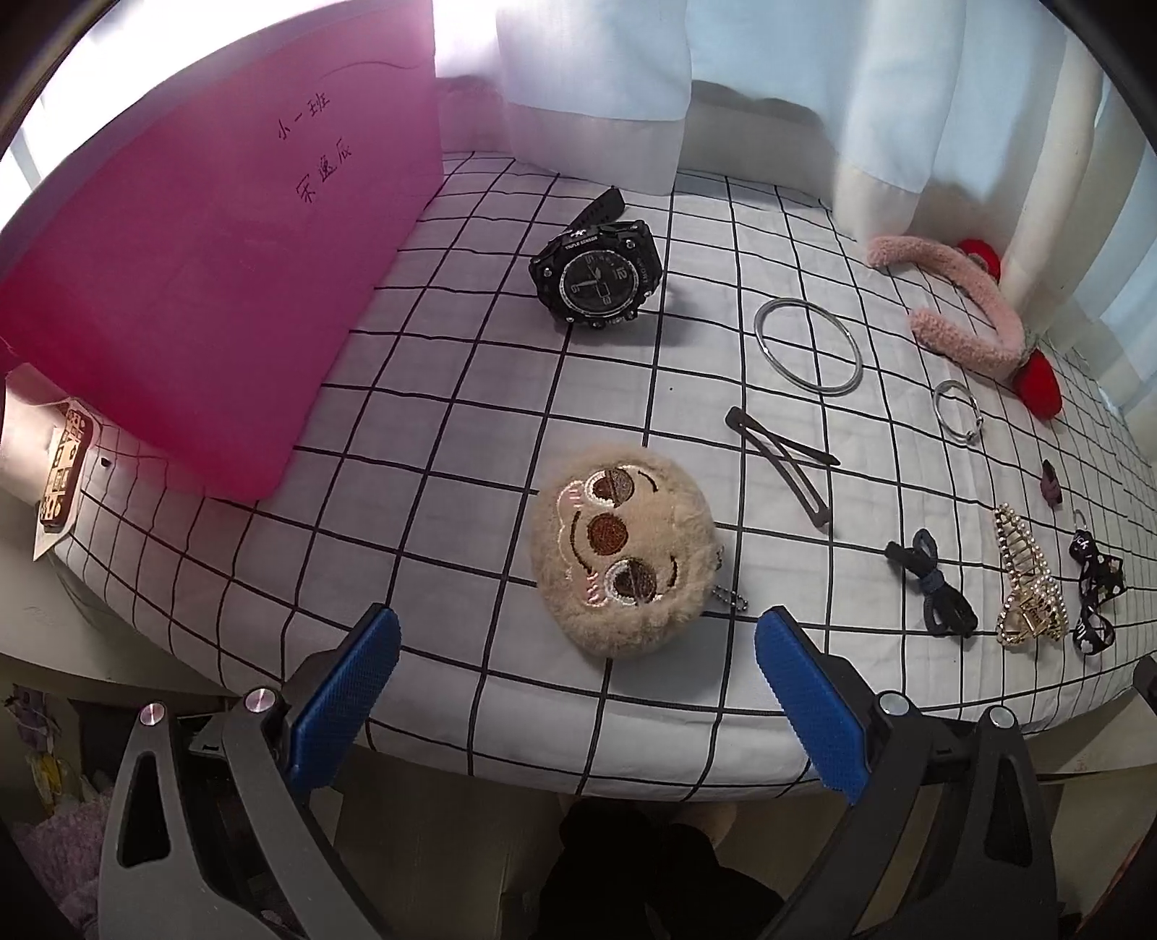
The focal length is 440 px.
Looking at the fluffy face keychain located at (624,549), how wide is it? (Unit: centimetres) Something like 6.3 centimetres.
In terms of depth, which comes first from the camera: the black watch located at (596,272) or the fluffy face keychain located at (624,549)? The fluffy face keychain, it seems.
